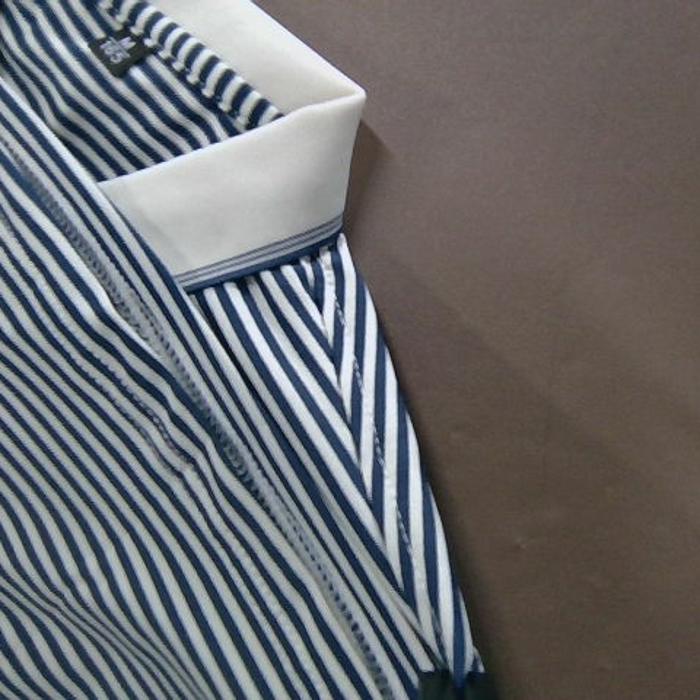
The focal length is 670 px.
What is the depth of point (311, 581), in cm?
18.5
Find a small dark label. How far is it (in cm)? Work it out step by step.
Location: (121, 50)
Edge pixels: (103, 62), (133, 36)
Span in the image = √((133 - 103)² + (62 - 36)²) = 40 px
Physical span ≈ 1.2 cm
Depth = focal length × physical span / span in the image = 670 × 1.2 / 40 = 20.1 cm
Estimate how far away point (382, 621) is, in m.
0.181
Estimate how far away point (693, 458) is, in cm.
18.6
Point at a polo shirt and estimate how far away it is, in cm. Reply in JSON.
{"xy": [183, 509], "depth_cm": 19.2}
